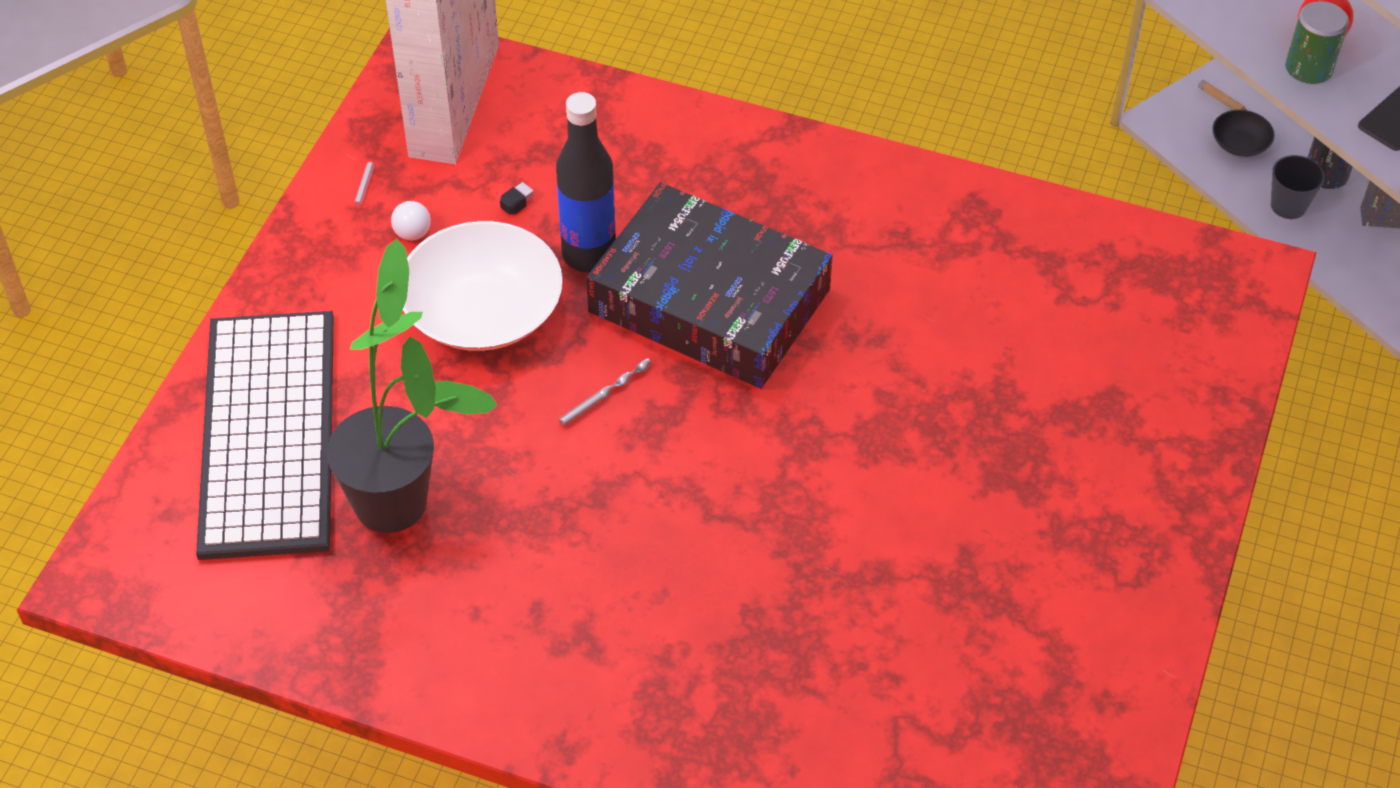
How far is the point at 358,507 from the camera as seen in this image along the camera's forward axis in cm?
223.3

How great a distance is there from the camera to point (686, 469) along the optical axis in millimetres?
2319

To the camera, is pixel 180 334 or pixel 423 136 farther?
pixel 180 334

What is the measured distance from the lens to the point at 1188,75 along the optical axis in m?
3.90

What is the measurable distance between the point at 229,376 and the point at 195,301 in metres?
1.28

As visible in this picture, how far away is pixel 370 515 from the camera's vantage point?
2238 millimetres

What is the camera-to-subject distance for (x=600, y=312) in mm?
2431

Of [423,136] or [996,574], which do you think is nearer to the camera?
[996,574]

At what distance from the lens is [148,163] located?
379.1 centimetres

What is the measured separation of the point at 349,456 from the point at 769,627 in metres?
0.44

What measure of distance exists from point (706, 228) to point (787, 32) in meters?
1.62

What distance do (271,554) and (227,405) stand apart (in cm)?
18.7

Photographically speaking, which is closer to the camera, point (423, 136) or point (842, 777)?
point (842, 777)

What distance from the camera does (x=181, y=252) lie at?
3.67 metres

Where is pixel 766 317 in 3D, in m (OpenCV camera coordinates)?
(0.069, -0.080, 2.363)

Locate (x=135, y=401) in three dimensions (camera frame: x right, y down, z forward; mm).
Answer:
(-867, 12, 3491)

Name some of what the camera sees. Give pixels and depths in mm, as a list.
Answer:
- bowl (482, 285): 2460 mm
- bottle (584, 188): 2370 mm

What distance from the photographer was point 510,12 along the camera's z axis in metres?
4.01
